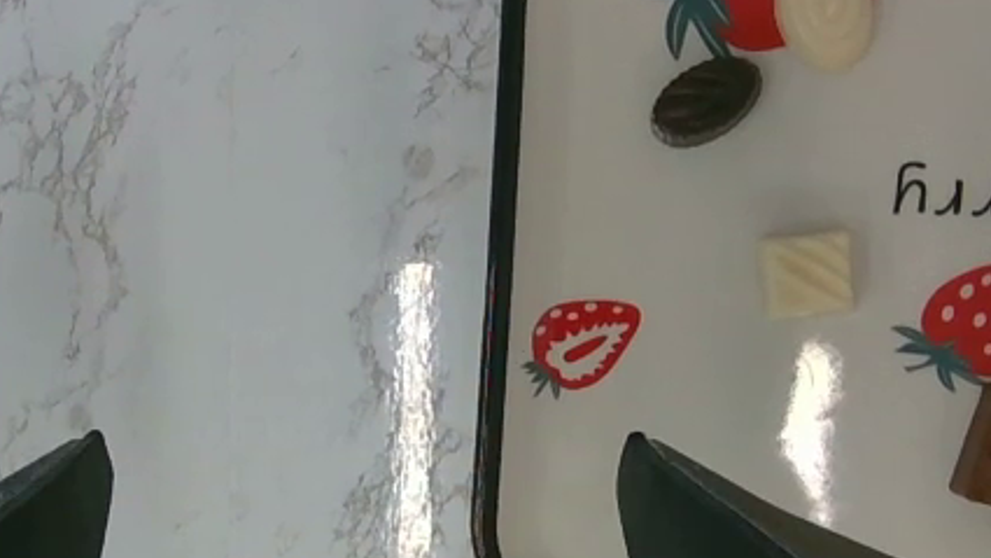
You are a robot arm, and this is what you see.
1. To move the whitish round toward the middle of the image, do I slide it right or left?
left
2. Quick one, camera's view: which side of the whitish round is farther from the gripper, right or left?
right
